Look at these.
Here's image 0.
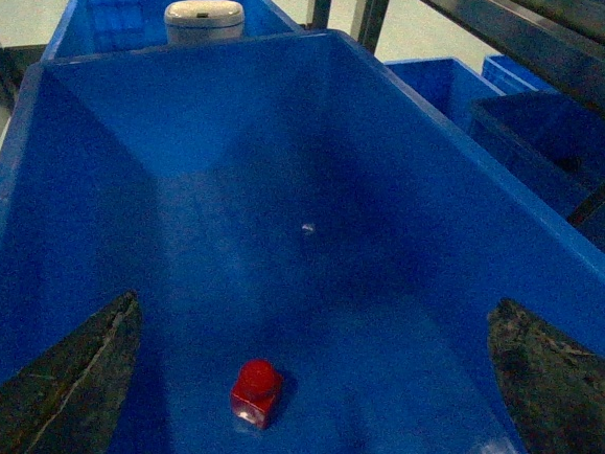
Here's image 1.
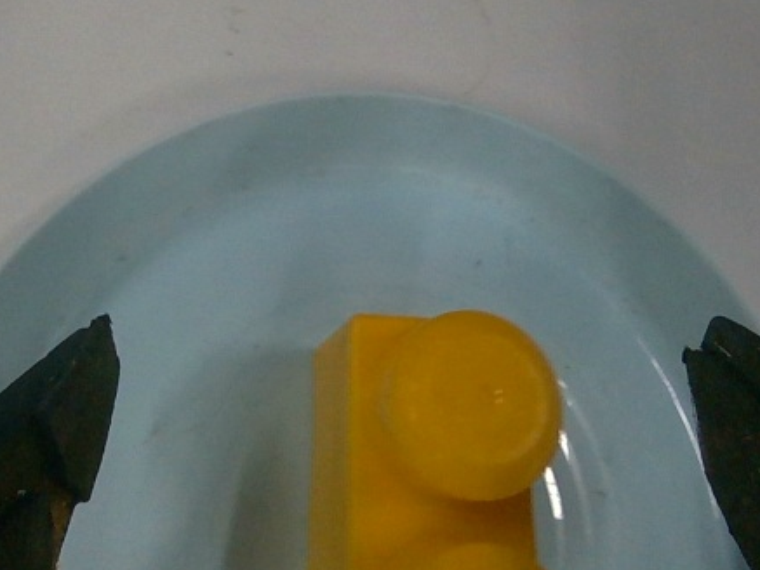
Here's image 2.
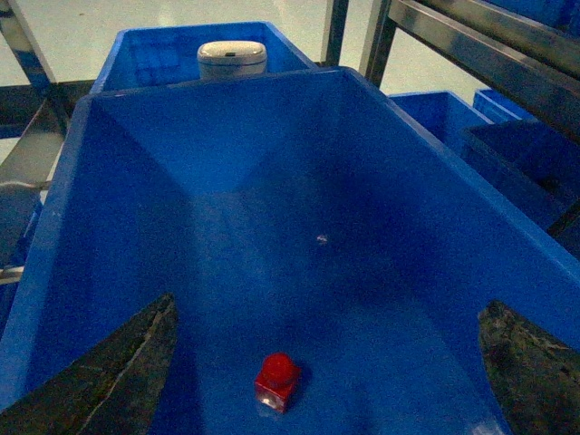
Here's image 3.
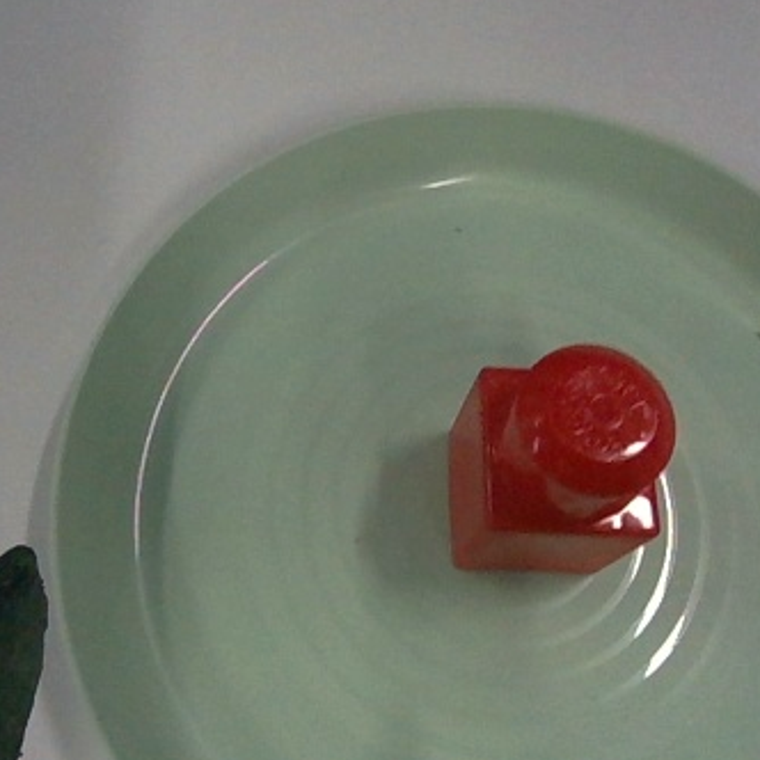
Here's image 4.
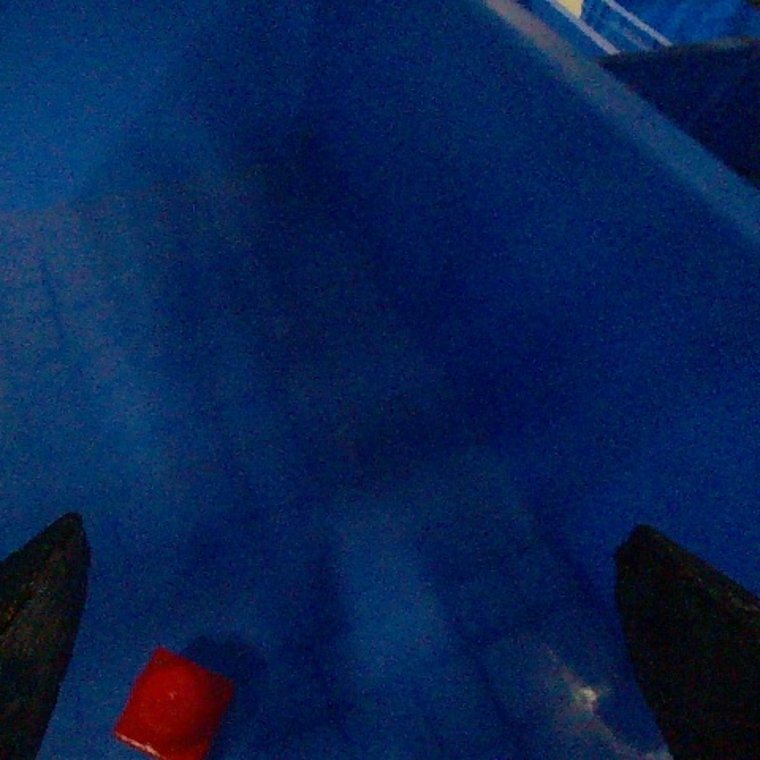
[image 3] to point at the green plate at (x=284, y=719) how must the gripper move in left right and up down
left: 0.021 meters, then down: 0.077 meters
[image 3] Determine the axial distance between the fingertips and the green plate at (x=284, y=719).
0.042 meters
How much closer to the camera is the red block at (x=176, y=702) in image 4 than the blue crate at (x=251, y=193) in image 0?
0.338 meters
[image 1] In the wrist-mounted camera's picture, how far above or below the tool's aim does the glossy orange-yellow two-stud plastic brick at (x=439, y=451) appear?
down: 0.007 meters
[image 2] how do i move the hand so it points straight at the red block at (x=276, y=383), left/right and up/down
left: 0.027 meters, then down: 0.194 meters
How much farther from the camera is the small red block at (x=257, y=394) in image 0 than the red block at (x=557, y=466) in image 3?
0.154 meters
